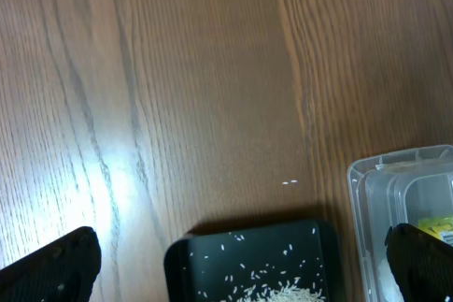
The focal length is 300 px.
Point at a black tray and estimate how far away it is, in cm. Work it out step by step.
Pixel: (256, 246)
Edges: (164, 260), (339, 260)
Apparent size = 339 - 164 = 175 px
True size ~ 20.8 cm
Distance from the camera = focal length * true size / apparent size = 300 * 20.8 / 175 = 35.7 cm
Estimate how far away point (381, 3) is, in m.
0.372
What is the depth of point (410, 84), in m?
0.373
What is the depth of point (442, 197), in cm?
36.6
